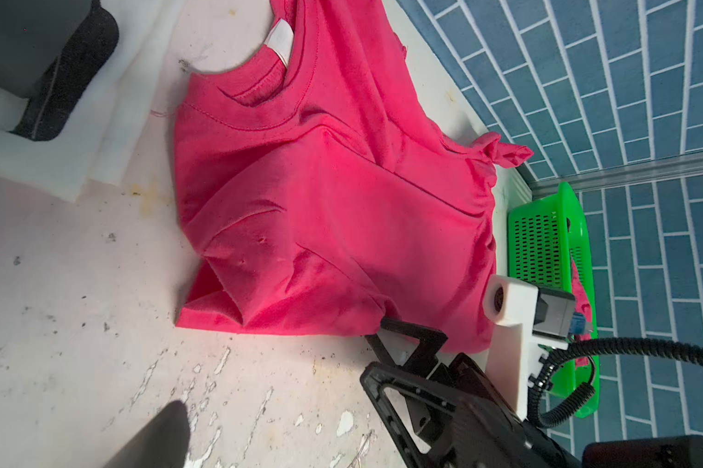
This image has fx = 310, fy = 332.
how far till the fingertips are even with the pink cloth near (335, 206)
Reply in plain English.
The pink cloth near (335, 206): 7.8in.

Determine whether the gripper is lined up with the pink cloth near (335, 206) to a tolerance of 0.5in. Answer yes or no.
No.

